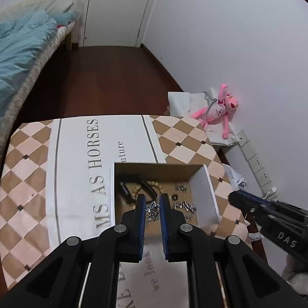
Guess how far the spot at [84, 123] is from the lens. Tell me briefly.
Estimated at 36.4 cm.
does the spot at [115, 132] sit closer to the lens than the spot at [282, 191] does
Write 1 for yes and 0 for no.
1
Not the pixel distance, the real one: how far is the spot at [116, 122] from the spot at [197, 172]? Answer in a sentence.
It's about 23.7 cm.
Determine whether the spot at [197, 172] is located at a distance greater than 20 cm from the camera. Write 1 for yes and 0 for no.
1
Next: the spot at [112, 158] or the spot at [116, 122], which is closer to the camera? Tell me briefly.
The spot at [112, 158].
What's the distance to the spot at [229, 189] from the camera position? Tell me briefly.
Close to 37.1 cm.
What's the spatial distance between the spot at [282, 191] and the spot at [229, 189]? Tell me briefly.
Looks like 53.1 cm.
